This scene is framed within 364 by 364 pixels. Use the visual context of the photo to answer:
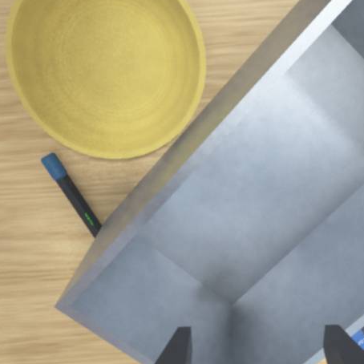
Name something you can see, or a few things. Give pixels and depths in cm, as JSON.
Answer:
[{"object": "pencil", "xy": [71, 192], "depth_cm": 24.5}, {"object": "bowl", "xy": [106, 68], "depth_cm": 22.3}, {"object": "bin", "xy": [305, 195], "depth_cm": 23.9}]

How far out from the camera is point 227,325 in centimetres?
24.8

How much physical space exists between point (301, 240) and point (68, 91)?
0.17m

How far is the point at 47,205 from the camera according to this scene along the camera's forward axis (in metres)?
0.26

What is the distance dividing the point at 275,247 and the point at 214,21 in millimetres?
141

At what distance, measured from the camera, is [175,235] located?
0.838 feet

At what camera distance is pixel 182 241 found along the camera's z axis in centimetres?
25.7

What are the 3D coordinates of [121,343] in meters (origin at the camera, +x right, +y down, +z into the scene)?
(-0.026, 0.072, 0.180)

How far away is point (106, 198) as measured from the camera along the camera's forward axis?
0.833 feet

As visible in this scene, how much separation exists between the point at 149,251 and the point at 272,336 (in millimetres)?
90

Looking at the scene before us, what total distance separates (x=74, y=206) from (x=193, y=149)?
12.0 centimetres

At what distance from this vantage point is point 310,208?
24.2 cm

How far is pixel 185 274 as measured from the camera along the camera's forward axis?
261 millimetres

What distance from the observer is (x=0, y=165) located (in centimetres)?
25.2

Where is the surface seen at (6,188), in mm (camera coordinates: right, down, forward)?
(-106, 4, 257)
